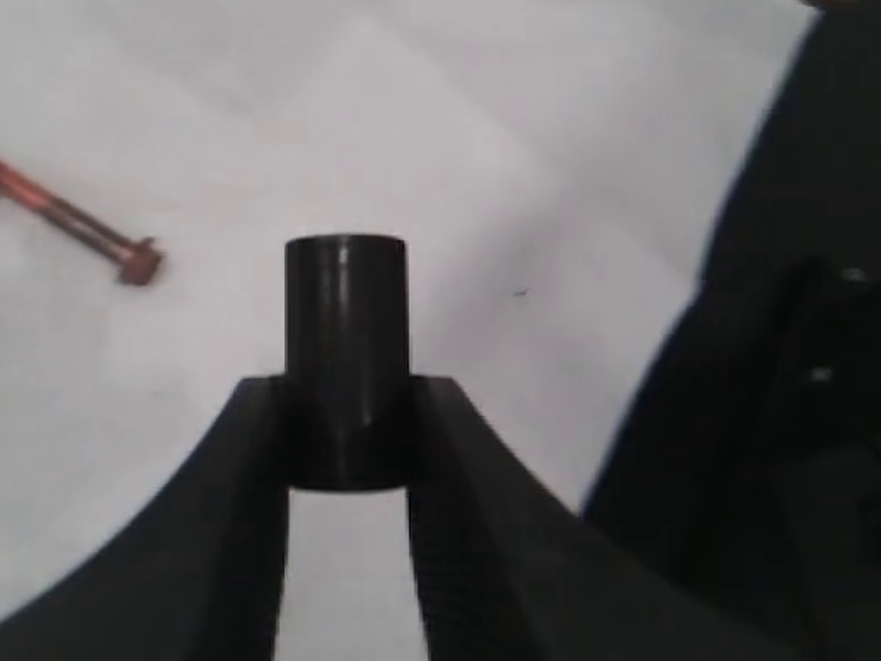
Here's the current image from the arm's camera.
What's the physical length of the short black sleeve?
A. 0.7 inches B. 1.3 inches
-> B. 1.3 inches
teleop here, will the short black sleeve fit between the pads at 1.4 inches open?
A. No B. Yes
-> B. Yes
